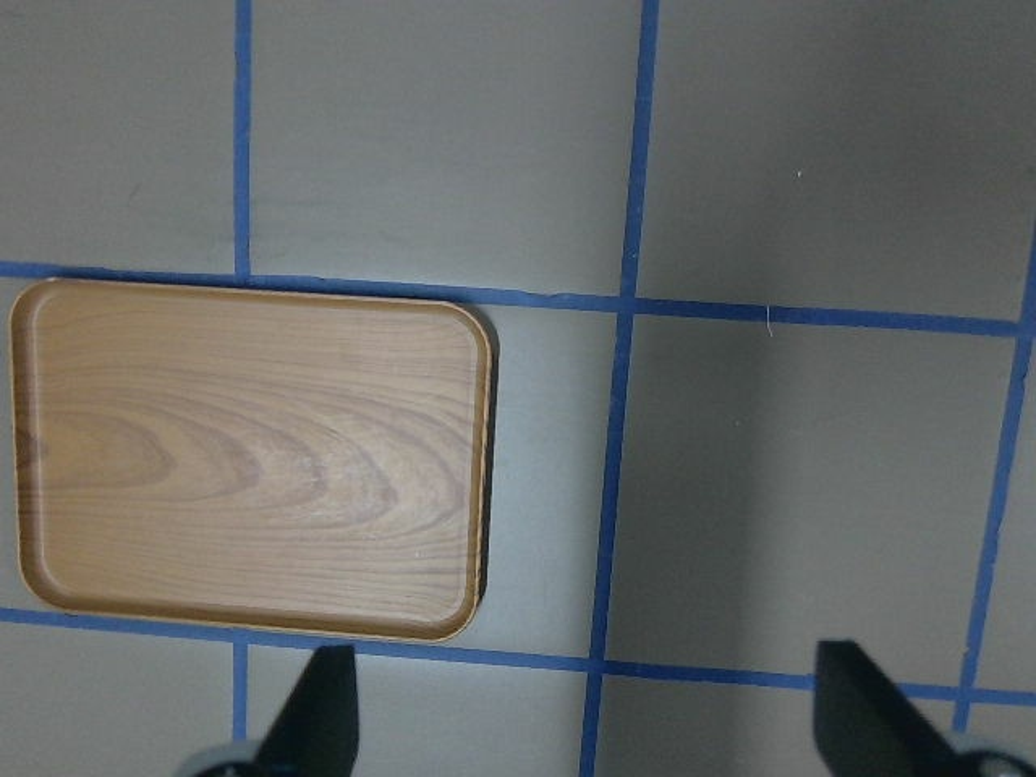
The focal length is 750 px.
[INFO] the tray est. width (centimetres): 31
